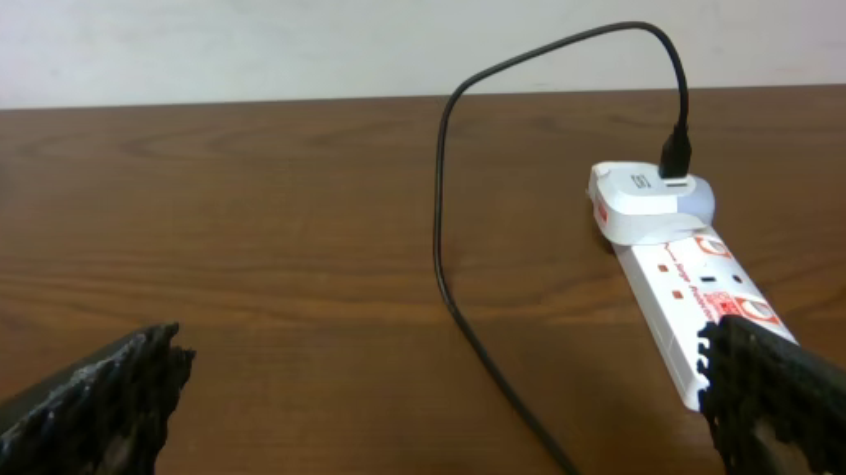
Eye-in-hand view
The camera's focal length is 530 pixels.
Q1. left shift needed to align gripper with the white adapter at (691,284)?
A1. No

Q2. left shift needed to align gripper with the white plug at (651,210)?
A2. No

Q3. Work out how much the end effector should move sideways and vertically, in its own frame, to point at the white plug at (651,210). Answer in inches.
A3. Right by 5.3 inches / down by 3.2 inches

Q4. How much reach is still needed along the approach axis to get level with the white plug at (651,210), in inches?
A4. About 8.5 inches

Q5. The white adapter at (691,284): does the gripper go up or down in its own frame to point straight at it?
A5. Down

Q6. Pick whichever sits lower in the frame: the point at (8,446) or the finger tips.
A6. The point at (8,446)

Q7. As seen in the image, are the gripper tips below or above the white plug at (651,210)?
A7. Below

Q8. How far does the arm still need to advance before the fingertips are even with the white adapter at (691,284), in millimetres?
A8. About 174 millimetres

